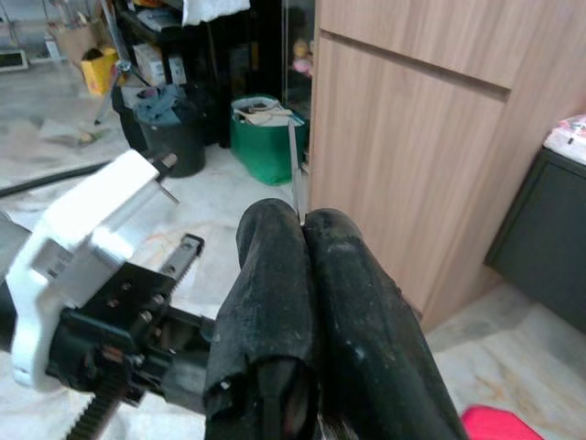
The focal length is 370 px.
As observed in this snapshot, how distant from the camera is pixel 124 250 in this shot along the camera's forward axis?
124 millimetres

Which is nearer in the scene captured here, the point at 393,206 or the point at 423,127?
the point at 423,127

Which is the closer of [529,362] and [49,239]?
[49,239]

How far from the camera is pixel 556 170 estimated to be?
0.754 meters

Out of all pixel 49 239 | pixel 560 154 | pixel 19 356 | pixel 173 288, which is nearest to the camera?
pixel 49 239

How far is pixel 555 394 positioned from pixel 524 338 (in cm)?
16.0

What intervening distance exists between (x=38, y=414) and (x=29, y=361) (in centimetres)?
100.0

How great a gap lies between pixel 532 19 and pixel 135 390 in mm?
690

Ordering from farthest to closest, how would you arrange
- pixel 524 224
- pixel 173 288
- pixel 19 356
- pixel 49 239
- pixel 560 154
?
pixel 524 224, pixel 560 154, pixel 173 288, pixel 19 356, pixel 49 239

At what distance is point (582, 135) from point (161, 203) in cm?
83.5

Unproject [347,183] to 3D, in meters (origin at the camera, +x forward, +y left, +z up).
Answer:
(1.114, -0.163, 0.097)

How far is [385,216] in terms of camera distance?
1.008m

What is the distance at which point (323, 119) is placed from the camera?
110.0 centimetres

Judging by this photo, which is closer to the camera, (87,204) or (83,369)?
(87,204)

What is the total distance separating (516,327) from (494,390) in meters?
0.240

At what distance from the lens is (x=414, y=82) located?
2.533 feet

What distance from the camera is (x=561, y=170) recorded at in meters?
0.745

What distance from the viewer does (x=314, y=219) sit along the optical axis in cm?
8.8

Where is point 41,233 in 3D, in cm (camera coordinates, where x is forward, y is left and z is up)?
(11.4, 7.8, -0.5)

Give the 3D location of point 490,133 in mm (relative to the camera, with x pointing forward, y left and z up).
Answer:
(668, -358, 150)

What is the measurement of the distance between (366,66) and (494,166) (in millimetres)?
370

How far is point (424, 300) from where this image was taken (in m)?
0.989

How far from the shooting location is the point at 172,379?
155 mm
